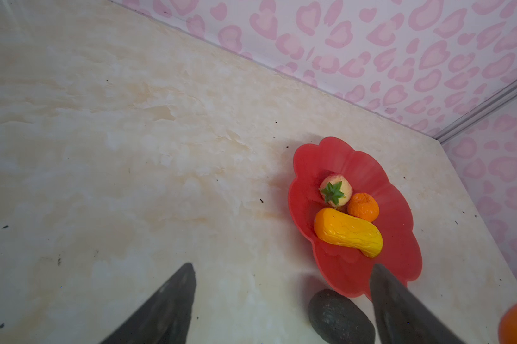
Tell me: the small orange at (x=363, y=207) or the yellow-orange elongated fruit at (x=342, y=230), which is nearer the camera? The yellow-orange elongated fruit is nearer.
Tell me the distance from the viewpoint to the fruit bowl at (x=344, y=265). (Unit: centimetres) It's roughly 31.7 centimetres from the lens.
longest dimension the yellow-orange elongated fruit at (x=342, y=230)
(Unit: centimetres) Looks like 11.6 centimetres.
